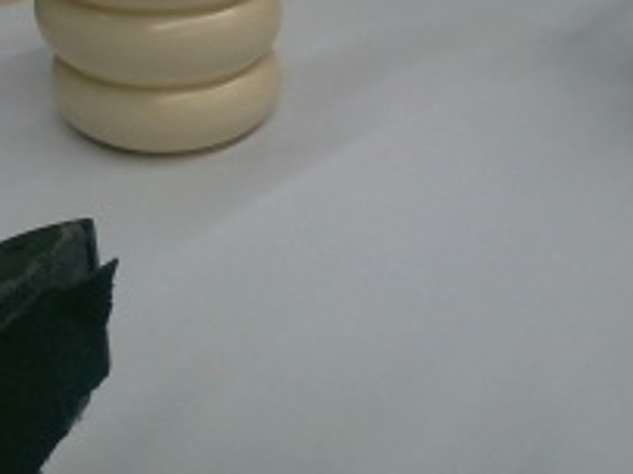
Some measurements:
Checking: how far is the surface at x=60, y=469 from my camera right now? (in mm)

191 mm

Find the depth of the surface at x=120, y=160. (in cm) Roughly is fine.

30 cm

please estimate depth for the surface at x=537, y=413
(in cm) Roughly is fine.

21 cm

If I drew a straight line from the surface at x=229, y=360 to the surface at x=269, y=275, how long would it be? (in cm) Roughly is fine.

4 cm

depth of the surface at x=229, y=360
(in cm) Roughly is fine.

22 cm

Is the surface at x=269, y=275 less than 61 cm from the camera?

yes

